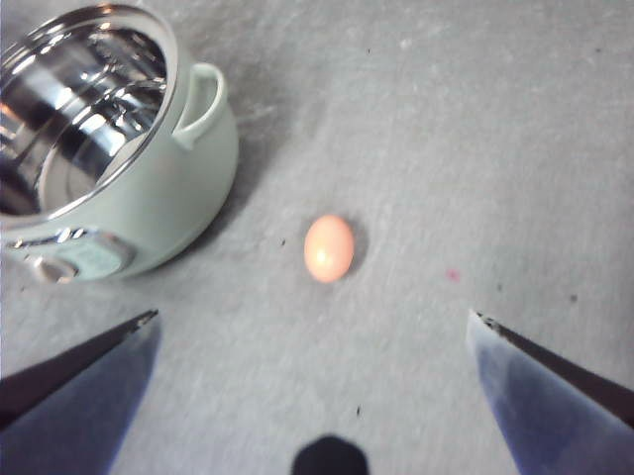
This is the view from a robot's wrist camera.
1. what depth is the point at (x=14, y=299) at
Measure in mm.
480 millimeters
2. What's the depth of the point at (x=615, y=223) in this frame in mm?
353 millimeters
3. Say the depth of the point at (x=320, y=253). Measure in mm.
372 millimeters
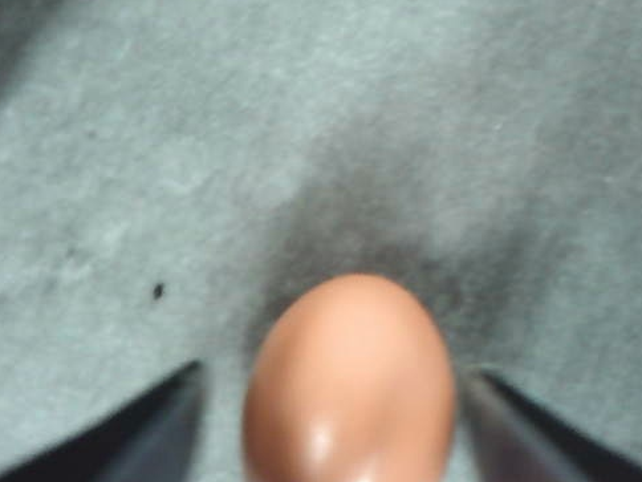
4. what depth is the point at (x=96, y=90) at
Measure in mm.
152 millimeters
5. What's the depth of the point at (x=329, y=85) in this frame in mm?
146 millimeters
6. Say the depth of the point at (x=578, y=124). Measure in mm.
139 millimeters
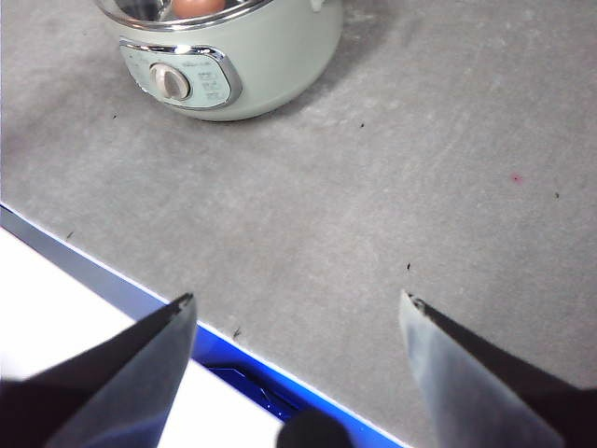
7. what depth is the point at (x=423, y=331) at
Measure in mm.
116 millimeters
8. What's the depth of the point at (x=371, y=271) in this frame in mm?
371 millimeters
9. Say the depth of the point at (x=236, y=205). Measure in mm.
423 millimeters
